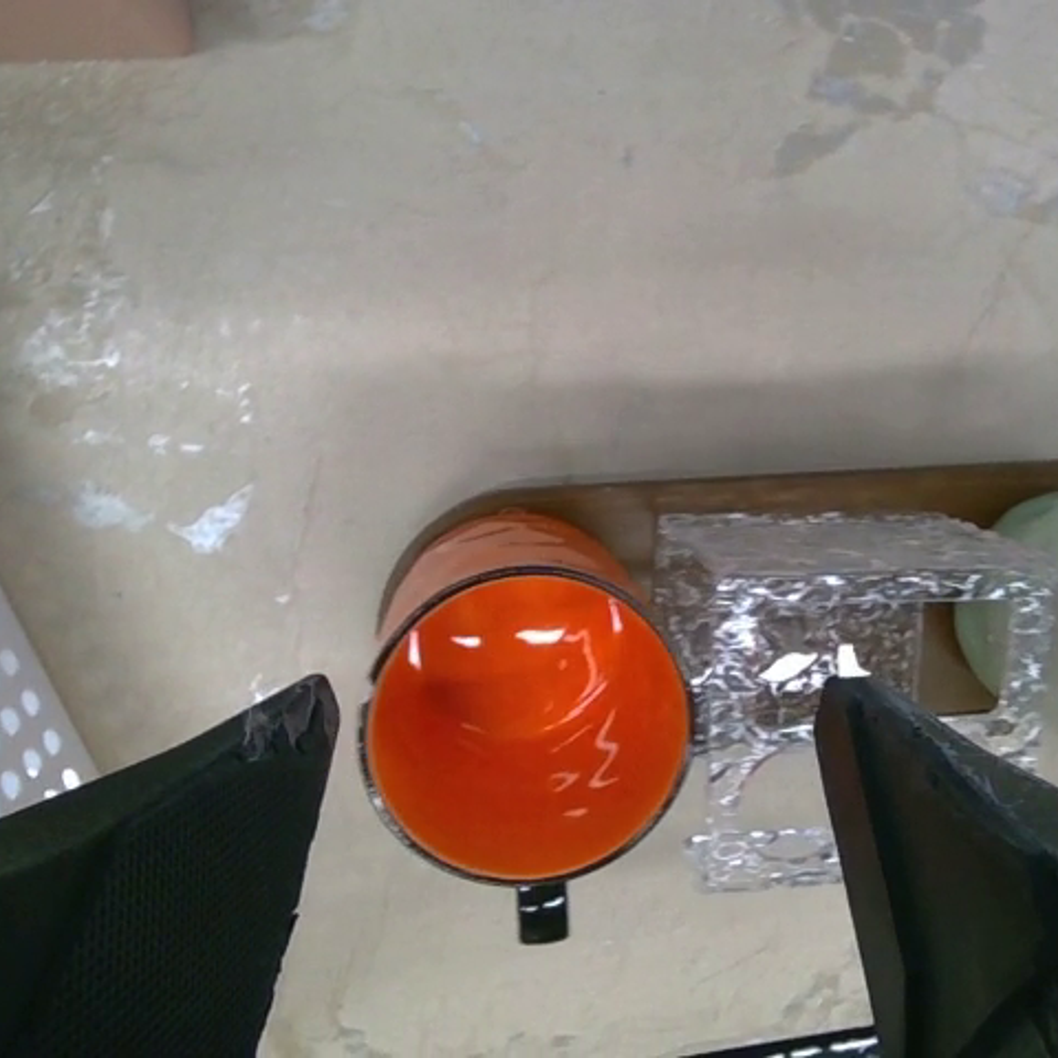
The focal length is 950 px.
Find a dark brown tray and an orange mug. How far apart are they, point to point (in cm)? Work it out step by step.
Dark brown tray: pixel (616, 508), depth ~ 32.8 cm
Orange mug: pixel (525, 717), depth ~ 32.3 cm
Gap across the image ~ 7.8 cm
Depth gap = 32.8 - 32.3 = 0.5 cm
Straight-line distance = sqrt(gap across the image**2 + depth gap**2) = sqrt(7.8**2 + 0.5**2) = 7.8 cm
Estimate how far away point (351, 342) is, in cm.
32.3
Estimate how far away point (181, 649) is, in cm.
33.5
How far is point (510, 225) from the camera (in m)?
0.32
